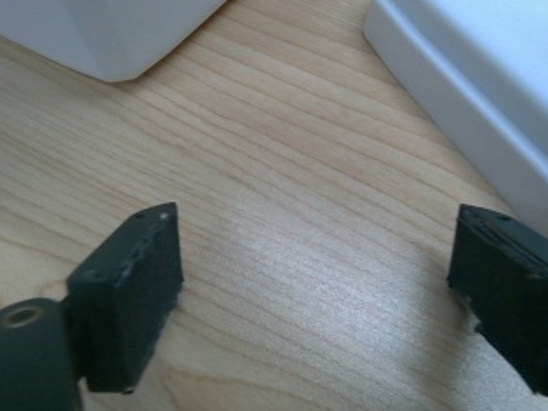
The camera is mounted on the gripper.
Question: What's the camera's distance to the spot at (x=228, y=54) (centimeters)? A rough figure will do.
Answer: 15 centimetres.

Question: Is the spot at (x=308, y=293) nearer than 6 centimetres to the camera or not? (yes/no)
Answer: No.

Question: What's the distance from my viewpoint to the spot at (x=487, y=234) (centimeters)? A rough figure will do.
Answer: 8 centimetres.

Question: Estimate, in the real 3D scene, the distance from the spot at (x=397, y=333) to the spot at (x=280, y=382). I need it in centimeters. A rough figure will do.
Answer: 3 centimetres.

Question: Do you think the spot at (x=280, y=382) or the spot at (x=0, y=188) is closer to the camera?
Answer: The spot at (x=280, y=382).

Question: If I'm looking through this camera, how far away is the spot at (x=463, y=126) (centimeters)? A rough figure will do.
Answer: 12 centimetres.

